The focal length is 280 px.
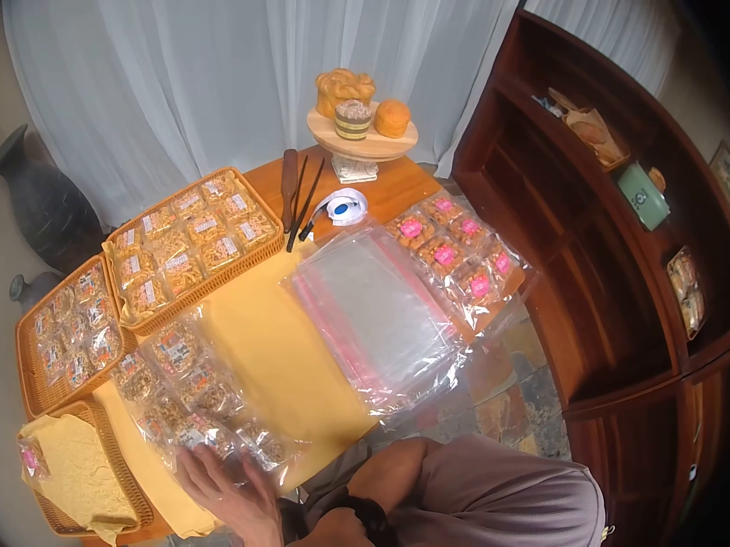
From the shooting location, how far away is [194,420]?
0.920ft

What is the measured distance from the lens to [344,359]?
42.2 cm

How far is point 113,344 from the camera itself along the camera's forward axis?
32.0 cm

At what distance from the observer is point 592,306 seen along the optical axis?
1.14 m

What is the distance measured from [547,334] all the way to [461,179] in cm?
119.1

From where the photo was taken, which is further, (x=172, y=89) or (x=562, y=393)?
(x=562, y=393)

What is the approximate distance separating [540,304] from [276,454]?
1.60 metres

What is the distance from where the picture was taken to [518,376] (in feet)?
3.91

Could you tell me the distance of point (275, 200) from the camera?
554 mm

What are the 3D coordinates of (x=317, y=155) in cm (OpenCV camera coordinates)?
(-11.1, -28.9, 63.7)

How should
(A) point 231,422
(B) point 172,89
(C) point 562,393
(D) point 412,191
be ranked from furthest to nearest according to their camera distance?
(C) point 562,393 → (B) point 172,89 → (D) point 412,191 → (A) point 231,422

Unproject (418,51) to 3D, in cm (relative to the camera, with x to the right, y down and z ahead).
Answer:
(27.6, -99.5, 95.9)

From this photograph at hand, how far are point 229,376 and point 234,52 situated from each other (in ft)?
3.96

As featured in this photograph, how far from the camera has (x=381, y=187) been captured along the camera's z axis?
0.63 m

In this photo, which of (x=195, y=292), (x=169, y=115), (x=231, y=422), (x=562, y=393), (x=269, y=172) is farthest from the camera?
(x=562, y=393)

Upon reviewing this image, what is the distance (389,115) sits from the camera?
470 millimetres

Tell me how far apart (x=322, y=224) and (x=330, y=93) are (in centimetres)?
26.5

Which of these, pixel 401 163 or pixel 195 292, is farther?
pixel 401 163

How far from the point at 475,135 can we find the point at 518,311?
3.551 feet

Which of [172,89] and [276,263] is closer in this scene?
[276,263]

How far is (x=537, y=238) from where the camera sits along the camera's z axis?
1.48 meters

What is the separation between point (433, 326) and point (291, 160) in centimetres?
48.3

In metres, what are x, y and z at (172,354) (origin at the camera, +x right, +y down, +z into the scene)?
(-0.281, 0.125, 0.333)
